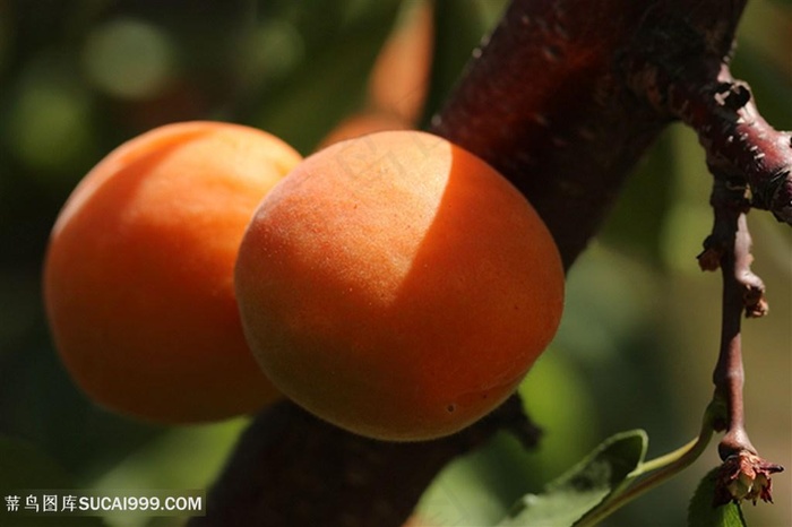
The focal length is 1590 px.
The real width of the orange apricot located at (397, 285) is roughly 46mm.
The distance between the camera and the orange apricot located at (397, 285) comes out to 220mm.
